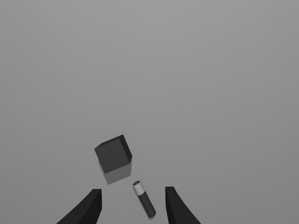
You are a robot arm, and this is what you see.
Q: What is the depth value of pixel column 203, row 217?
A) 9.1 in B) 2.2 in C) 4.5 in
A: A) 9.1 in
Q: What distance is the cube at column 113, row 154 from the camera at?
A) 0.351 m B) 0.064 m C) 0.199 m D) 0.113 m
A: C) 0.199 m
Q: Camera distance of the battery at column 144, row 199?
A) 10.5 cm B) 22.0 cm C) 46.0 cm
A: B) 22.0 cm
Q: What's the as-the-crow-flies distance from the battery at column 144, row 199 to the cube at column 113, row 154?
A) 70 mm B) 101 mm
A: A) 70 mm
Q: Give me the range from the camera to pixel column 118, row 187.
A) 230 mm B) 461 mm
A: A) 230 mm
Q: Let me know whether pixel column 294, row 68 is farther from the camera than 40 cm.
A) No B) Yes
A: A) No
